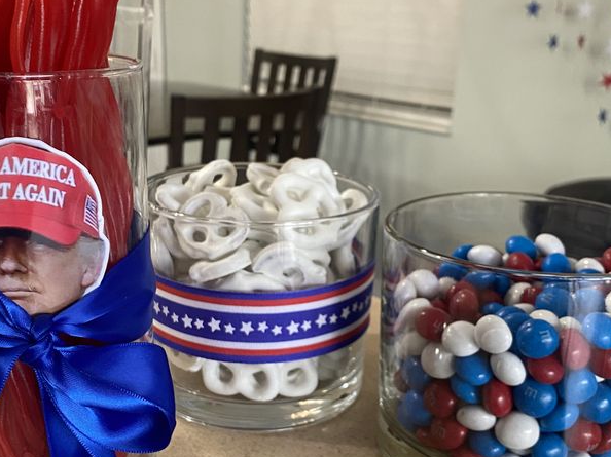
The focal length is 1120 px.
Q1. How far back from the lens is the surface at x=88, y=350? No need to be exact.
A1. 41 cm

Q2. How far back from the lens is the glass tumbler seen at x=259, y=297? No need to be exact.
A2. 51 cm

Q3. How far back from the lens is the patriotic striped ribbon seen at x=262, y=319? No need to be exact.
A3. 51 cm

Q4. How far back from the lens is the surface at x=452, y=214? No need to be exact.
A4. 58 cm

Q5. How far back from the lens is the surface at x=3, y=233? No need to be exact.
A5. 39 cm

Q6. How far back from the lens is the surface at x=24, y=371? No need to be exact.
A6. 41 cm

